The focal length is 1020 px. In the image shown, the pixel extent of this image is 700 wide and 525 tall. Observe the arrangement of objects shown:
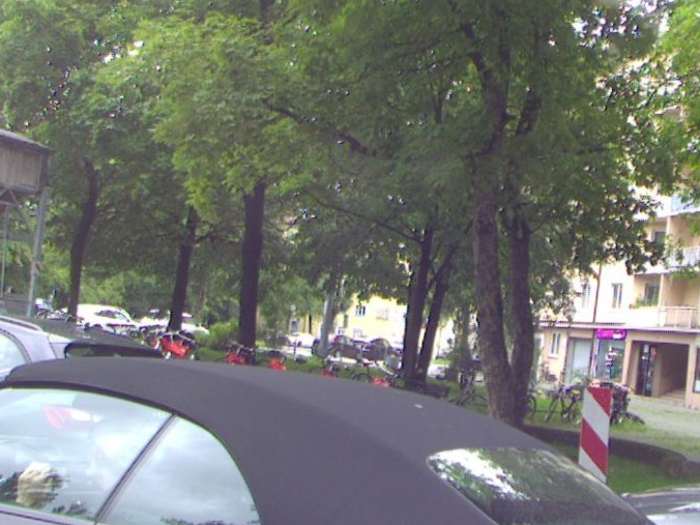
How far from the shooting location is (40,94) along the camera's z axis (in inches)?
850

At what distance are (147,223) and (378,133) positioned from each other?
781 inches

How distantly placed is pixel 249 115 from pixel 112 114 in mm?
5771

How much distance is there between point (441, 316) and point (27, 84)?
40.7 feet

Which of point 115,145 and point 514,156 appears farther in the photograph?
point 115,145

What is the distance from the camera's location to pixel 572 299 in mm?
26022

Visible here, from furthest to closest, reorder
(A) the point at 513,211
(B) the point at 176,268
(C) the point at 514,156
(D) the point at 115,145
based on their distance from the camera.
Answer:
(B) the point at 176,268 → (D) the point at 115,145 → (C) the point at 514,156 → (A) the point at 513,211

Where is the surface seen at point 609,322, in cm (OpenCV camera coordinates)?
(1396, 318, 5446)

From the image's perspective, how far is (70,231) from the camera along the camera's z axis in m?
28.7

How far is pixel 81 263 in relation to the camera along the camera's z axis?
28.7 m

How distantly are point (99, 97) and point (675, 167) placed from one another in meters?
9.75

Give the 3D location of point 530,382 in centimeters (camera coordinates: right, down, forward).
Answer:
(262, 168, 1458)

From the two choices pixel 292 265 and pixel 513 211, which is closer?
pixel 513 211

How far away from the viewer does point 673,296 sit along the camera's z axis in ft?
163

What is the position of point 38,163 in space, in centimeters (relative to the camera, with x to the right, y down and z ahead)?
(-596, -178, 1998)

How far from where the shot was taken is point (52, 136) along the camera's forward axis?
22629mm

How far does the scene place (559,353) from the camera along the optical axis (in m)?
59.5

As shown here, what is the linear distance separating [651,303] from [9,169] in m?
38.0

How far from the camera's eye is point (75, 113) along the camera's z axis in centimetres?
2261

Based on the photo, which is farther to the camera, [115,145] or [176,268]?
[176,268]

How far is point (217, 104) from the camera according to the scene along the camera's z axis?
11.0 metres

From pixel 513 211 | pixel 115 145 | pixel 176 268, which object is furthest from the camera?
pixel 176 268

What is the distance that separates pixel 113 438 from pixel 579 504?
4.36 feet
